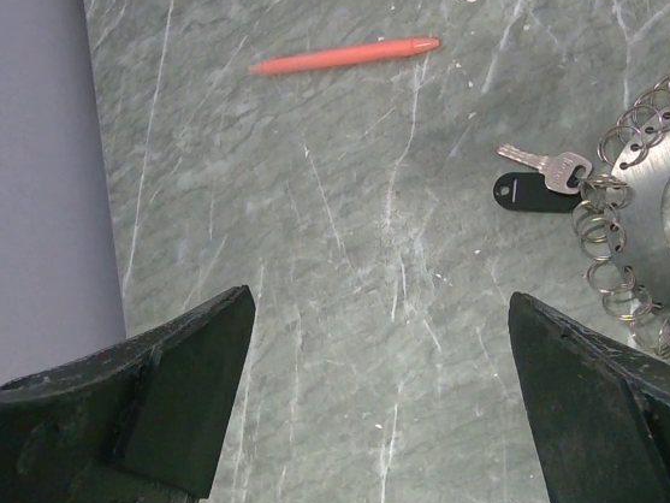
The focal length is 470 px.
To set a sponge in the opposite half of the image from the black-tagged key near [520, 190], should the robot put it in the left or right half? Left
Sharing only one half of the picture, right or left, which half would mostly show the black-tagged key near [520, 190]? Right
